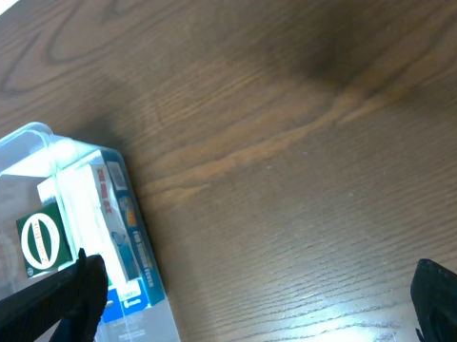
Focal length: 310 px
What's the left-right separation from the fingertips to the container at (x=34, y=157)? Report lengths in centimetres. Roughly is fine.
Best guess: 22 cm to the left.
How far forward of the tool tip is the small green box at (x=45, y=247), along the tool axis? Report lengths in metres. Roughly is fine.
About 0.17 m.
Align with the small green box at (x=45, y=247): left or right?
Looks like left.
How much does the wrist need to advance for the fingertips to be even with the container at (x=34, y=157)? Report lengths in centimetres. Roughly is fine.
21 cm along the approach axis.
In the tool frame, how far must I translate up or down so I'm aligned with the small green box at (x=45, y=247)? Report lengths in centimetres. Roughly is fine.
Shift 13 cm down.
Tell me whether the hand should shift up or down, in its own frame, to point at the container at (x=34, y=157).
It's down in the gripper's frame.
